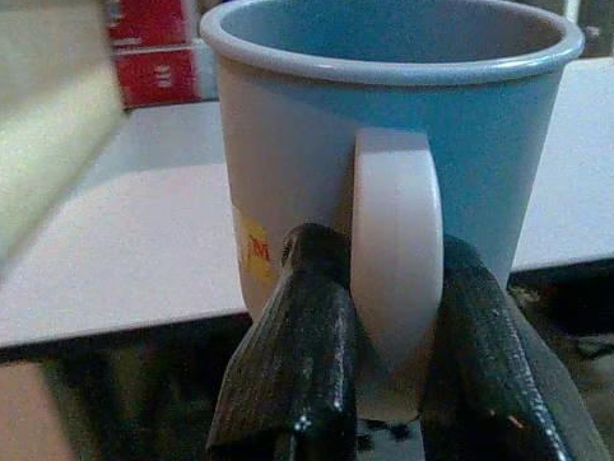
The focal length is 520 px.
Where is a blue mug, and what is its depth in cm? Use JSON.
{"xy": [391, 143], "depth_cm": 8.2}
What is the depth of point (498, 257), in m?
0.120
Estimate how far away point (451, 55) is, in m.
0.147
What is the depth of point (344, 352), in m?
0.062
